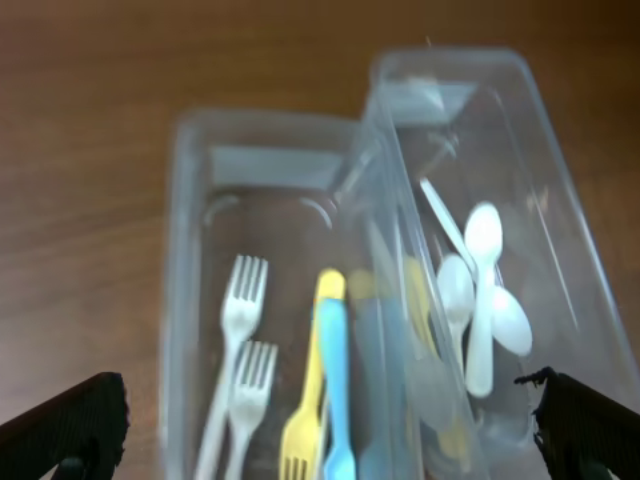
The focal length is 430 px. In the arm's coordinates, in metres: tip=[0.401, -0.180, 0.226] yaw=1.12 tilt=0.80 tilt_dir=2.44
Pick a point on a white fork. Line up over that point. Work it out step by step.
White fork: at (256, 367)
Going straight down, the gripper lands at: (255, 383)
Gap right in the picture ≈ 0.000 m
Gap up in the picture ≈ 0.011 m
Picture right, in the arm's axes = (cos(yaw), sin(yaw)) = (cos(1.12), sin(1.12)) = (0.436, 0.900)
Picture up, in the arm's axes = (-sin(yaw), cos(yaw)) = (-0.900, 0.436)
Move = gap right × picture right + gap up × picture up = 0.000 × (0.436, 0.900) + 0.011 × (-0.900, 0.436) = (-0.010, 0.005) m
New position = tip + move = (0.401, -0.180) + (-0.010, 0.005) = (0.391, -0.175) m
Distance to move = √((-0.010)² + 0.005²) = 0.011 m
Lined up before moving (within 0.02 m)? 0.011 < 0.02, so yes
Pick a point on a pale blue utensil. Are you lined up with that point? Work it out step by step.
Pale blue utensil: at (336, 388)
Going straight down, the gripper lands at: (255, 383)
Gap right in the picture ≈ 0.056 m
Gap up in the picture ≈ -0.004 m
Picture right, in the arm's axes = (cos(yaw), sin(yaw)) = (cos(1.12), sin(1.12)) = (0.436, 0.900)
Picture up, in the arm's axes = (-sin(yaw), cos(yaw)) = (-0.900, 0.436)
Move = gap right × picture right + gap up × picture up = 0.056 × (0.436, 0.900) + (-0.004) × (-0.900, 0.436) = (0.028, 0.049) m
New position = tip + move = (0.401, -0.180) + (0.028, 0.049) = (0.429, -0.131) m
Distance to move = √(0.028² + 0.049²) = 0.056 m
Lined up (within 0.02 m)? 0.056 ≥ 0.02, so no
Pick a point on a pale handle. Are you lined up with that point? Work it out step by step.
Pale handle: at (478, 367)
Going straight down, the gripper lands at: (255, 383)
Gap right in the picture ≈ 0.174 m
Gap up in the picture ≈ 0.012 m
Picture right, in the arm's axes = (cos(yaw), sin(yaw)) = (cos(1.12), sin(1.12)) = (0.436, 0.900)
Picture up, in the arm's axes = (-sin(yaw), cos(yaw)) = (-0.900, 0.436)
Move = gap right × picture right + gap up × picture up = 0.174 × (0.436, 0.900) + 0.012 × (-0.900, 0.436) = (0.065, 0.162) m
New position = tip + move = (0.401, -0.180) + (0.065, 0.162) = (0.466, -0.018) m
Distance to move = √(0.065² + 0.162²) = 0.175 m
Lined up (within 0.02 m)? 0.175 ≥ 0.02, so no
